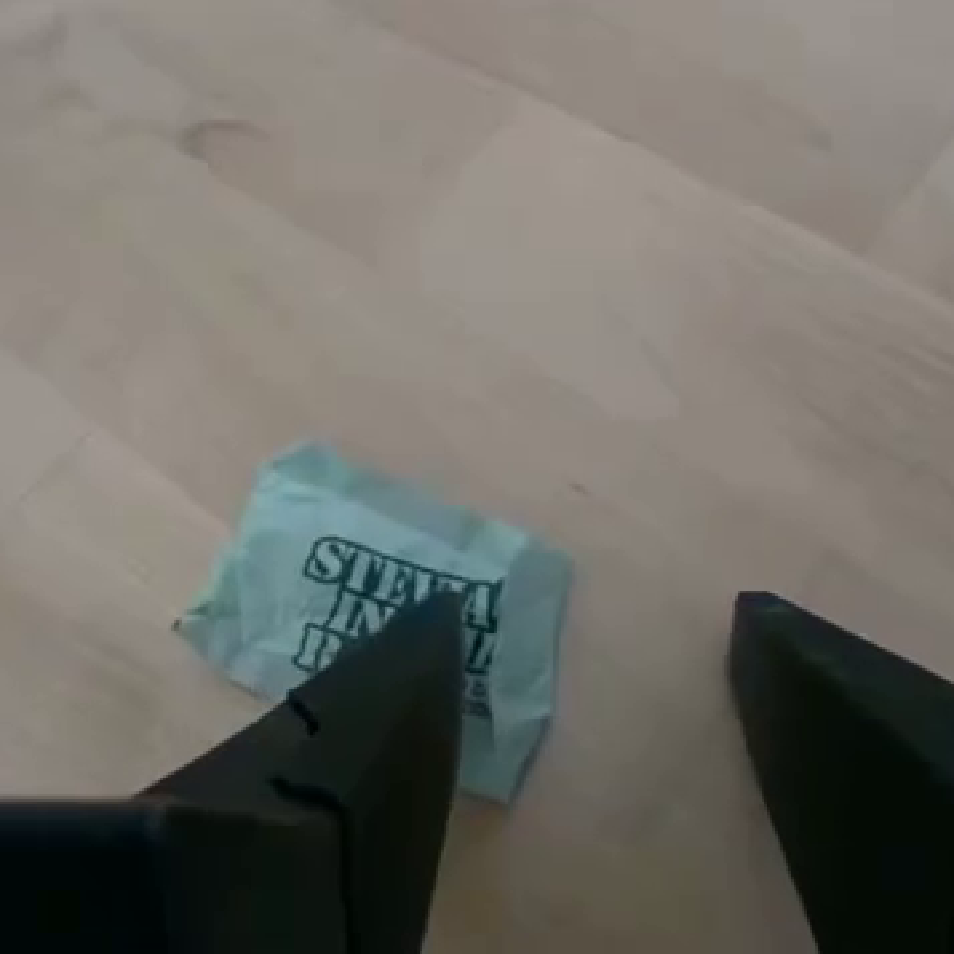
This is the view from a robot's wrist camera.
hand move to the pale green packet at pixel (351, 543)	1.3 in left, then 0.2 in up, then 0.6 in forward
